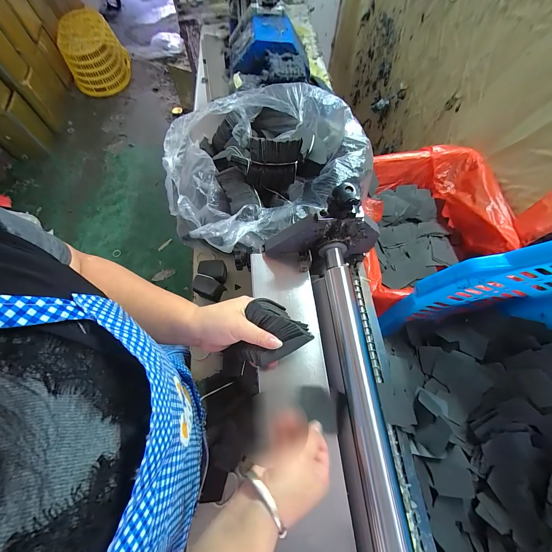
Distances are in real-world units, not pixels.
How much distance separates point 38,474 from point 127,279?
0.237 metres

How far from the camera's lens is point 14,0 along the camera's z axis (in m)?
1.261

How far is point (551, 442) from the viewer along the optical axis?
14.92 inches

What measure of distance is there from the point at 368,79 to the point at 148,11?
1662 millimetres

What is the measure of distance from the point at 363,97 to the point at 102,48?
5.341ft

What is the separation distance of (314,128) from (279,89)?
110 millimetres

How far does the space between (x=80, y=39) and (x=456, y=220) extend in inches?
86.05

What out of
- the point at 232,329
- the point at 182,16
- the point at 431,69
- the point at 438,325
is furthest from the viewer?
the point at 182,16

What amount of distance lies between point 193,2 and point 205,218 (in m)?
1.149

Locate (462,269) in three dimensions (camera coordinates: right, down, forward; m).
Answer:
(0.278, -0.010, 0.372)

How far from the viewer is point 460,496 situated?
15.06 inches

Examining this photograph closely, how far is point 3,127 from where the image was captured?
128.7cm

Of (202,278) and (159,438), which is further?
(202,278)

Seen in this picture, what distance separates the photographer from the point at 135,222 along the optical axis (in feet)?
4.880

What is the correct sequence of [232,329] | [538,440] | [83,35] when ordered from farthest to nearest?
1. [83,35]
2. [538,440]
3. [232,329]

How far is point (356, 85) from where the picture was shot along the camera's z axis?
3.525 ft

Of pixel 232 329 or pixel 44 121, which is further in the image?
pixel 44 121

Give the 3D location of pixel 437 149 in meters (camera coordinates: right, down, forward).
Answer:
(0.386, -0.302, 0.596)

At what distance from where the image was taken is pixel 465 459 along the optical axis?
39.2 centimetres

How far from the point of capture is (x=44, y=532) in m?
0.126

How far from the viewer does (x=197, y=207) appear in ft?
1.726

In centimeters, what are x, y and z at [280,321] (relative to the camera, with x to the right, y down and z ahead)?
(0.6, 5.9, 32.0)

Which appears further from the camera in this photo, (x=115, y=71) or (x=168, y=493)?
(x=115, y=71)
